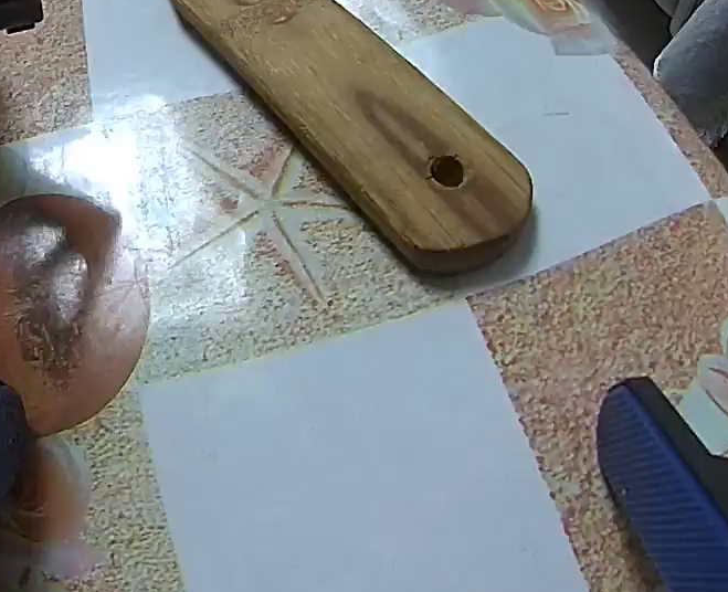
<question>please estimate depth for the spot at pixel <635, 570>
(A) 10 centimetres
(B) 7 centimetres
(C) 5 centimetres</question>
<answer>(A)</answer>
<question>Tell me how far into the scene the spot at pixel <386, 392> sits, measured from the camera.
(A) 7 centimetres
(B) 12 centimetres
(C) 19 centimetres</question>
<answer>(B)</answer>
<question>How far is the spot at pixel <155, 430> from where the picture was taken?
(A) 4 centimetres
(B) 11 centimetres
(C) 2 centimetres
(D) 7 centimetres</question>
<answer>(B)</answer>
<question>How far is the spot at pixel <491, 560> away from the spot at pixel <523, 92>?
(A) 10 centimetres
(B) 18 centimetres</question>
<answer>(A)</answer>
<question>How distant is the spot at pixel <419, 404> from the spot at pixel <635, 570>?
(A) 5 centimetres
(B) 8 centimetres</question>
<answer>(A)</answer>
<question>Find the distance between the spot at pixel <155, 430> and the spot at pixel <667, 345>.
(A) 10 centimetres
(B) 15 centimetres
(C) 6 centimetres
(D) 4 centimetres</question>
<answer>(A)</answer>
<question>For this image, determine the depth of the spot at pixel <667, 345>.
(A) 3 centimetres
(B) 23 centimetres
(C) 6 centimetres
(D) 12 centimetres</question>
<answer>(D)</answer>
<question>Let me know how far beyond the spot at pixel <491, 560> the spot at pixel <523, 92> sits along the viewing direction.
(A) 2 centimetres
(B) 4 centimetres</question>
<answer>(B)</answer>
